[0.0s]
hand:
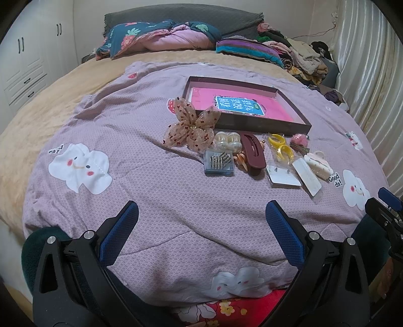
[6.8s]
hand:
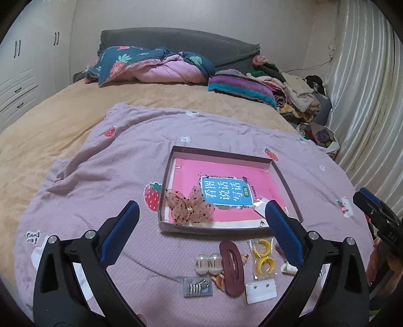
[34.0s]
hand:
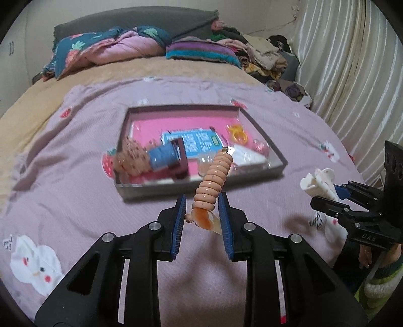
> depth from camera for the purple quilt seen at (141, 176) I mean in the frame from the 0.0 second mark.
8.6 in
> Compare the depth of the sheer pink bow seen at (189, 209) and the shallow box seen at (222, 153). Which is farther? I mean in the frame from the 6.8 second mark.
the shallow box
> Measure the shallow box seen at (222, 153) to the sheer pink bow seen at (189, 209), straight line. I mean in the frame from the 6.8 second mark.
8.1 in
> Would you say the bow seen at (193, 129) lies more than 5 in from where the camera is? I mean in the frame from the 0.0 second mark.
yes
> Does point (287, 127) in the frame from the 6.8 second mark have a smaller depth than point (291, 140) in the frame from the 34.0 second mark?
no
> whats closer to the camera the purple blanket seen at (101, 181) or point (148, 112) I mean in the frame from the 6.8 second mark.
the purple blanket seen at (101, 181)
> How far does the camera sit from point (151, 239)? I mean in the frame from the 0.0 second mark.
6.4 in
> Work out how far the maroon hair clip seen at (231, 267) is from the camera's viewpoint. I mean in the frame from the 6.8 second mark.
8.0 in
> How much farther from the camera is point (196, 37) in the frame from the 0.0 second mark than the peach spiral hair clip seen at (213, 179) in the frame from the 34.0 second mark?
35.7 in
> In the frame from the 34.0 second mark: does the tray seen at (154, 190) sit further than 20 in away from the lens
no
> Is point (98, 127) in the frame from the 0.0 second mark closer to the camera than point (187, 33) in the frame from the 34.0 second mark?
yes
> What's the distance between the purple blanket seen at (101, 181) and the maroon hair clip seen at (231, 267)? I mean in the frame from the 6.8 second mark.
12.7 in
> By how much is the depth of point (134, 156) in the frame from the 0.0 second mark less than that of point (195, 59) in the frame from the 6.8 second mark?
33.6 in
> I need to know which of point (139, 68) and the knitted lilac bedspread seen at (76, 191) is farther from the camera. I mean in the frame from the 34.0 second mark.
point (139, 68)
